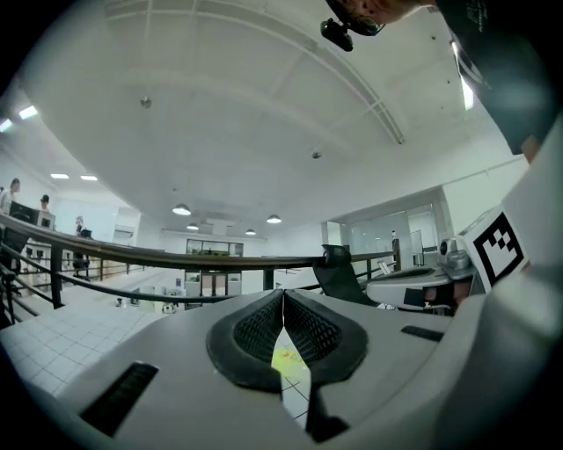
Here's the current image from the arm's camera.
1. Tell me which of pixel x=339, y=190 and pixel x=362, y=297 is more distant from the lens.
Pixel x=339, y=190
2. Tell me which of pixel x=257, y=196 and pixel x=315, y=118 is more distant from the lens.
Pixel x=257, y=196
3. Tell me which of pixel x=221, y=148 and pixel x=345, y=205 is more distant from the lens.
Pixel x=345, y=205
4. Tell me how far into the scene pixel x=248, y=119 sits, measured from the camera. Round it.
Roughly 2.3 metres
